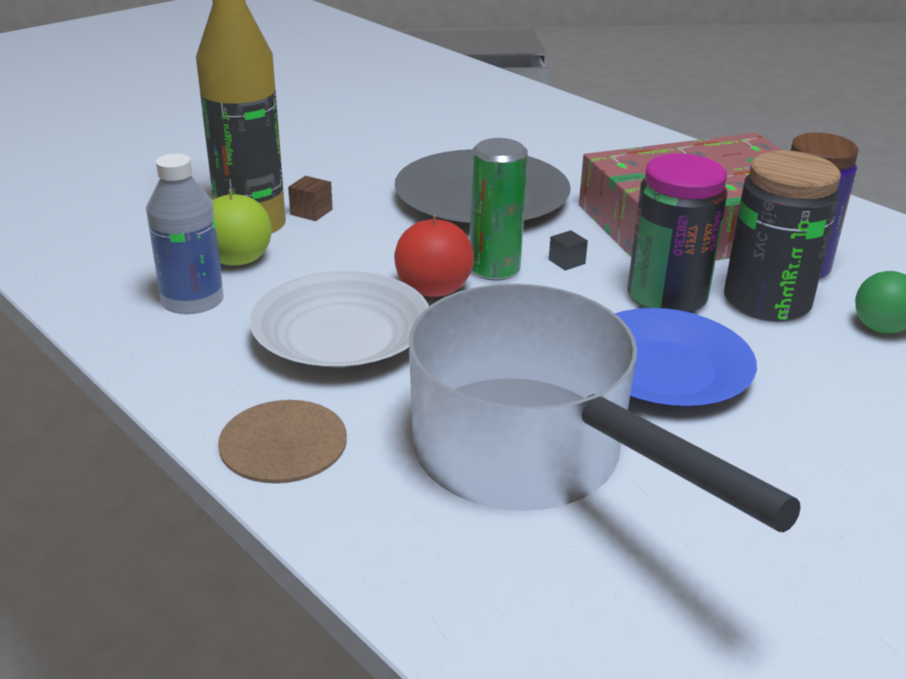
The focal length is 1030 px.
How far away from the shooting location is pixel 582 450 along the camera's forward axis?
73.4 cm

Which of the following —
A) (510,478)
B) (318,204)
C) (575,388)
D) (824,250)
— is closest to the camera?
(510,478)

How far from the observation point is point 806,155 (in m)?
0.952

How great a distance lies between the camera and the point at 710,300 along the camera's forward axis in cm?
100.9

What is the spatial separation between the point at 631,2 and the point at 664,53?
0.413m

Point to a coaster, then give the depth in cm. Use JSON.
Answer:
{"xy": [282, 441], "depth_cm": 80.8}

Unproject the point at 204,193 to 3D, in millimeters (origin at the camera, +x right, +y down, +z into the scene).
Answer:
(-226, -133, 939)

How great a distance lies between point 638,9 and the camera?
14.801ft

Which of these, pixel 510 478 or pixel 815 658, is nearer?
pixel 815 658

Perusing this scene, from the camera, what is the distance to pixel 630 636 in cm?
65.6

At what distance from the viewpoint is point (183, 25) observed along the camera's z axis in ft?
5.717

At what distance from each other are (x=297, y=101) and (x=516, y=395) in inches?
29.51

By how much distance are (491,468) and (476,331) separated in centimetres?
15.5

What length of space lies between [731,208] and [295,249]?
1.485 ft

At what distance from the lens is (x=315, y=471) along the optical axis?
30.67 inches

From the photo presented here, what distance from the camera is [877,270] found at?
1067mm

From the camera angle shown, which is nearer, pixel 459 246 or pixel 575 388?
pixel 575 388

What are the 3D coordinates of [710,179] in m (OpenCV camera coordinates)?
(0.230, -0.143, 0.918)
